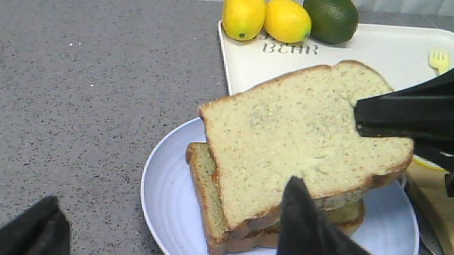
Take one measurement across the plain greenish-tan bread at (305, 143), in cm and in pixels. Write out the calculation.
Real span ≈ 11.3 cm
Opposite edges: (284, 74), (326, 209)
Span in the image = √((326 − 284)² + (209 − 74)²) = 141 px
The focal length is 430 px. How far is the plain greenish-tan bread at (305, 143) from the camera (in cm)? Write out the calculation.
Distance = focal length × real span / span in the image = 430 × 11.3 / 141 = 34.5 cm
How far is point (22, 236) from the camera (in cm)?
8.6
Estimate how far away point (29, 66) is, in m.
0.54
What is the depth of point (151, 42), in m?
0.61
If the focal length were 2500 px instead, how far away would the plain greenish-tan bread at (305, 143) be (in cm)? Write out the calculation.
Distance = focal length × real span / span in the image = 2500 × 11.3 / 141 = 200.4 cm
